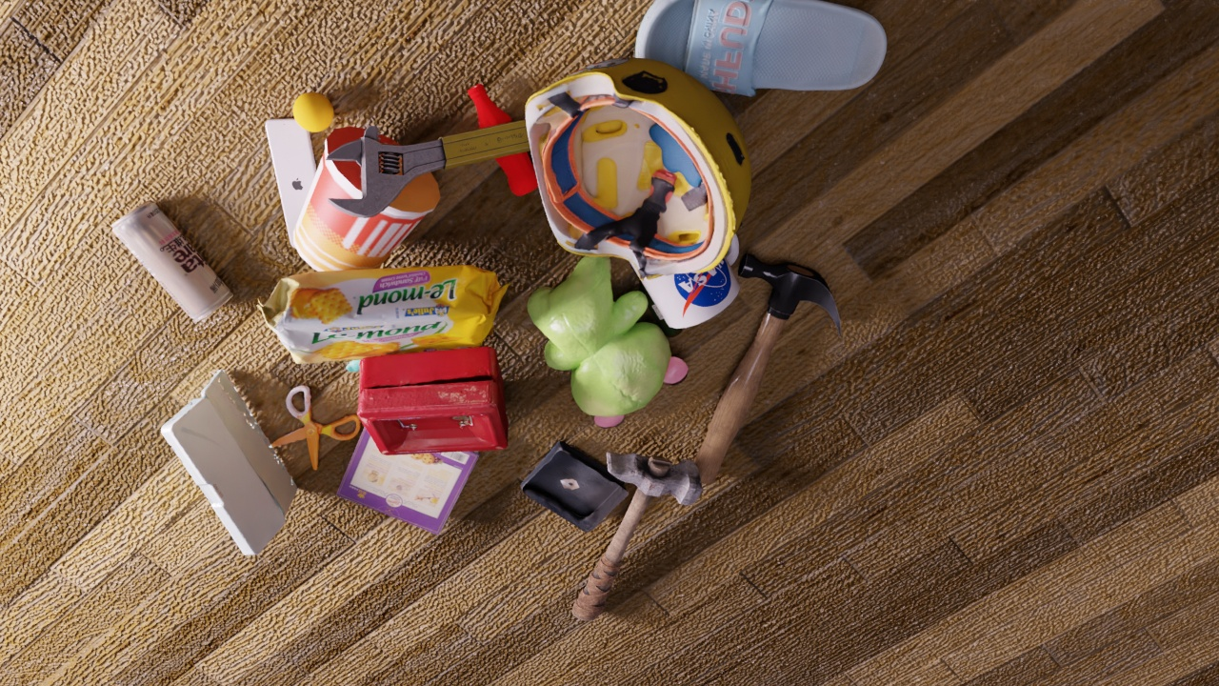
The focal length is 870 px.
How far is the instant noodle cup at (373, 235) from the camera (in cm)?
91.9
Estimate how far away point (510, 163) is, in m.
0.897
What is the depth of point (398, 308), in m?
0.903
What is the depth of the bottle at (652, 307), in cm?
99.9
